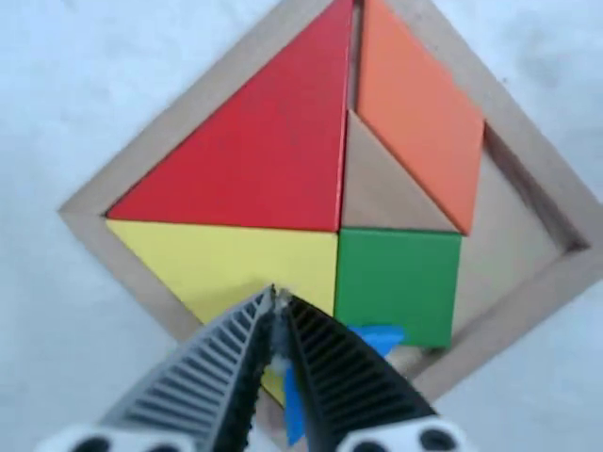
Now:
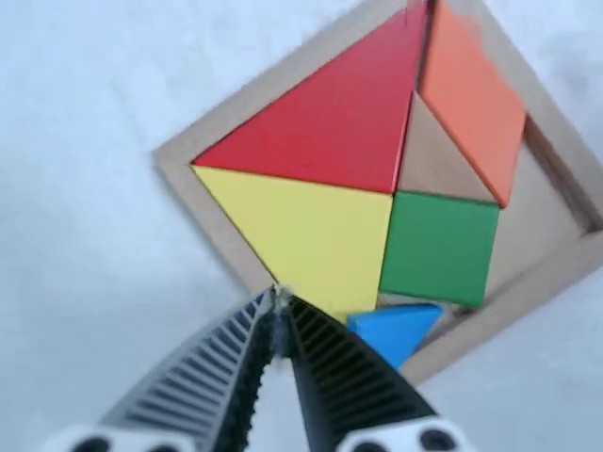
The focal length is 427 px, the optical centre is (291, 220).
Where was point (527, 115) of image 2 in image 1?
[485, 125]
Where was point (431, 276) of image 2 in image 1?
[389, 320]
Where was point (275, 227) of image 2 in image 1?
[207, 280]
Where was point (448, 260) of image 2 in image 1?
[406, 301]
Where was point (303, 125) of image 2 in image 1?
[226, 162]
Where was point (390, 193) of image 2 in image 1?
[334, 231]
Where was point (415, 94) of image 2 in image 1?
[352, 114]
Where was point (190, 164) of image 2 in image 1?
[103, 217]
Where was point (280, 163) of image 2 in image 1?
[204, 207]
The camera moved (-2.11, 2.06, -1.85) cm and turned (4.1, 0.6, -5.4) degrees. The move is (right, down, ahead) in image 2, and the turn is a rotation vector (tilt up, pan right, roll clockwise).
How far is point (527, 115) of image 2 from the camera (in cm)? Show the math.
Same point in image 1: (485, 125)
Lens distortion: small
Without the rotation = (485, 125) rotated by (-4.1, -0.6, 5.4) degrees = (484, 175)
Shift in y = 175 - 115 = 60 px
Pixels from centre = 175 - 220 = -45 px
Depth = (focal length * move down - pixels from centre * move ahead) / shift = (427 * 2.06 - (-45) * (-1.85)) / 60 = (879.62 - 83.25) / 60 = 796.37 / 60 = 13.3 cm
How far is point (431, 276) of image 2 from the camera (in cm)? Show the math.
Same point in image 1: (389, 320)
Lens distortion: small
Without the rotation = (389, 320) rotated by (-4.1, -0.6, 5.4) degrees = (375, 361)
Shift in y = 361 - 276 = 85 px
Pixels from centre = 361 - 220 = 141 px
Depth = (focal length * move down - pixels from centre * move ahead) / shift = (427 * 2.06 - 141 * (-1.85)) / 85 = (879.62 - (-260.85)) / 85 = 1140.47 / 85 = 13.4 cm
